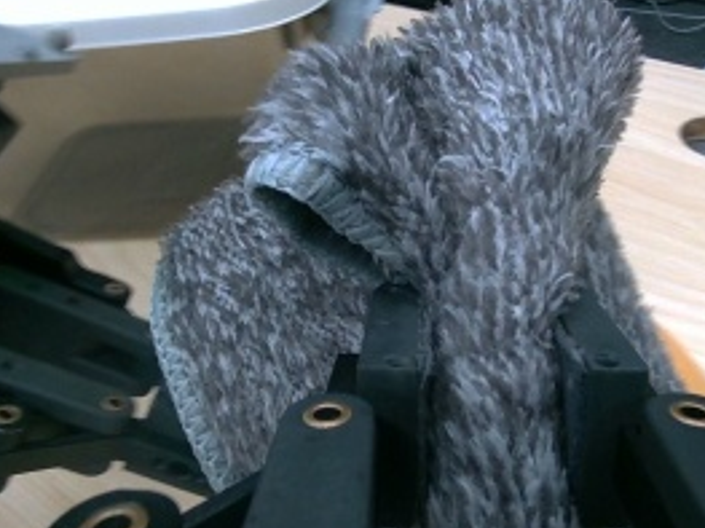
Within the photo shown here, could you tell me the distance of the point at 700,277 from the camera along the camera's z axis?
0.272m

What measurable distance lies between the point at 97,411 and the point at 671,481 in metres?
0.122

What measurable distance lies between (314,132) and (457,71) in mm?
25

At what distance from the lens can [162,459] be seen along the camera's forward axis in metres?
0.133

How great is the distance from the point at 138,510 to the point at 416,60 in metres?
0.078

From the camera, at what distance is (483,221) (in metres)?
0.084

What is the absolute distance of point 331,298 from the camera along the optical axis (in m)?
0.100

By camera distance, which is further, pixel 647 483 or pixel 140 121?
pixel 140 121

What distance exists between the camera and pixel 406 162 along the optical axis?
9.2 centimetres

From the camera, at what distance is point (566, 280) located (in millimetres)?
83

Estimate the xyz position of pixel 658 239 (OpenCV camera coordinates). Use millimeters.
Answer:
(164, -13, 294)

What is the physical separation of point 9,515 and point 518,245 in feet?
0.801

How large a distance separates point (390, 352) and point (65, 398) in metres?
0.092

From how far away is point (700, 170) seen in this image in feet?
1.074

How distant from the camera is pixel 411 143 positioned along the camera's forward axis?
0.307 ft

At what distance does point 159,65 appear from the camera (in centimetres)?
49.0

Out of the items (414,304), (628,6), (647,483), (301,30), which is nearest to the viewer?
(647,483)

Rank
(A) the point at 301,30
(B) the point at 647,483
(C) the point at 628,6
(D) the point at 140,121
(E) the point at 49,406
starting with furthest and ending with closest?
(C) the point at 628,6, (D) the point at 140,121, (A) the point at 301,30, (E) the point at 49,406, (B) the point at 647,483

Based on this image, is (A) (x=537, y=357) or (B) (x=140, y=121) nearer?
(A) (x=537, y=357)

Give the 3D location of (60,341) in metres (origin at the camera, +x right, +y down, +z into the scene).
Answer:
(-0.080, 0.022, 0.170)

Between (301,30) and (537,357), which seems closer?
(537,357)

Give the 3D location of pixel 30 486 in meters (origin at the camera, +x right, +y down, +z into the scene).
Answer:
(-0.128, 0.090, 0.247)

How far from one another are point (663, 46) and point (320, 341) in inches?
75.21
